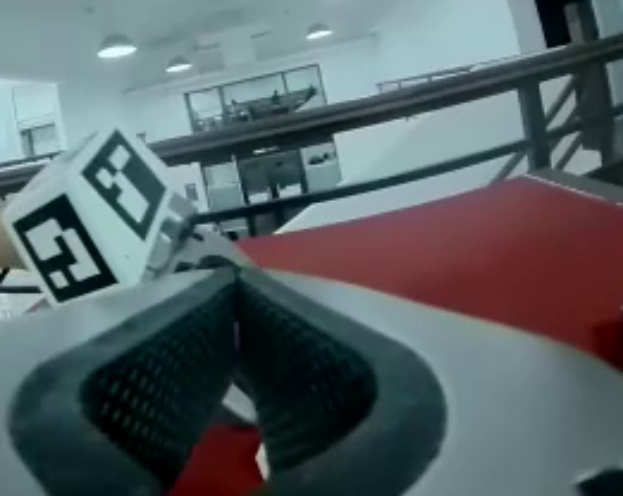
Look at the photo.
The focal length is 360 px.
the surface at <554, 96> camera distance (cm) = 247.9
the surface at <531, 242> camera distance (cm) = 62.8
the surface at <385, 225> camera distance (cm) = 86.7
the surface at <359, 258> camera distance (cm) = 74.6
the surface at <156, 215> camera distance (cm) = 20.0
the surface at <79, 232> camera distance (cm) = 15.6
